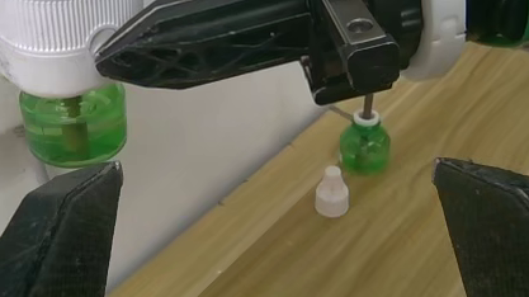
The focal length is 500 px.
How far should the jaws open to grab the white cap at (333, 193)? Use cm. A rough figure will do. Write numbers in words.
three centimetres
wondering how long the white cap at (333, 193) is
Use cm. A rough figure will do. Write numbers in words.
four centimetres
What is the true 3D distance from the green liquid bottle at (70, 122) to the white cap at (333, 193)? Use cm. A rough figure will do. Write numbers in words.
twenty-six centimetres
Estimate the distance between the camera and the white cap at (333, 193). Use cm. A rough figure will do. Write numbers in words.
forty-two centimetres
